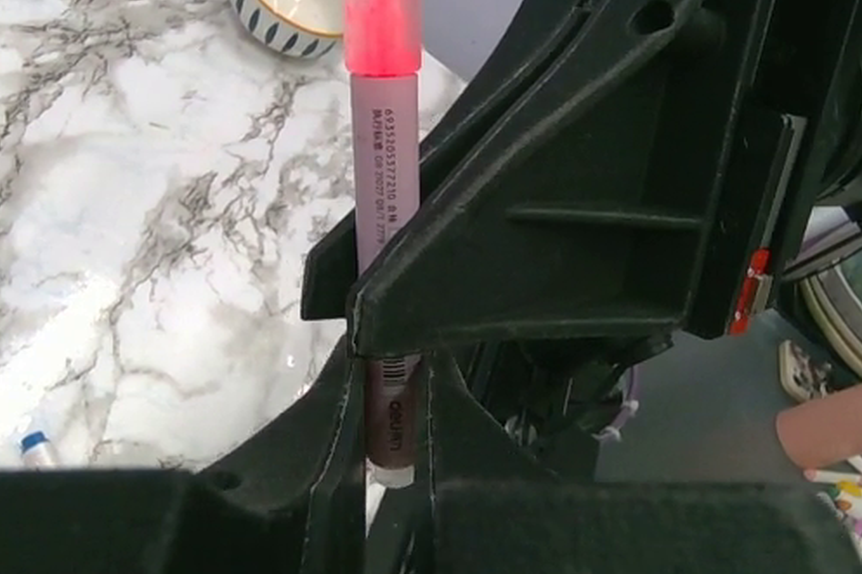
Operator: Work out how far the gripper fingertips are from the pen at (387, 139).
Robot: approx. 56 millimetres
